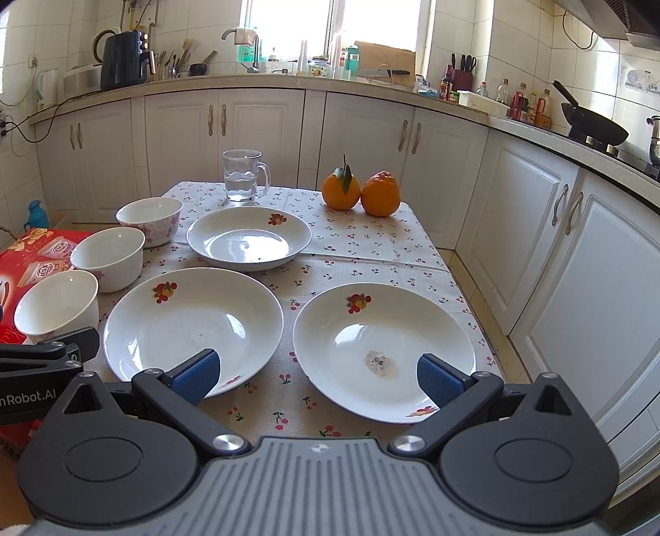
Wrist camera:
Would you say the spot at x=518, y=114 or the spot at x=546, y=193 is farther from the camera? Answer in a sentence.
Comparing the spot at x=546, y=193 and the spot at x=518, y=114, the more distant object is the spot at x=518, y=114.

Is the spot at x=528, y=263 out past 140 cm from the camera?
nope

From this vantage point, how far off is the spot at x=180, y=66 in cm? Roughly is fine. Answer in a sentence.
The depth of the spot at x=180, y=66 is 131 cm.

